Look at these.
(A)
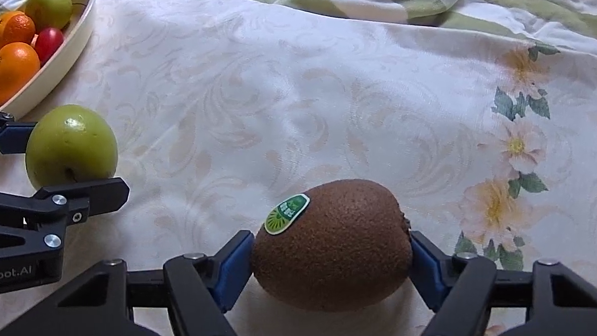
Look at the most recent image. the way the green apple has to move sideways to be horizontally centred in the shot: right.
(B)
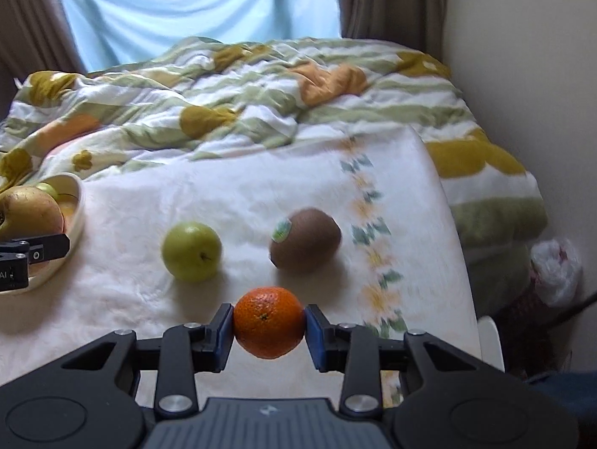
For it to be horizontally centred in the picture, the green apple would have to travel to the right.
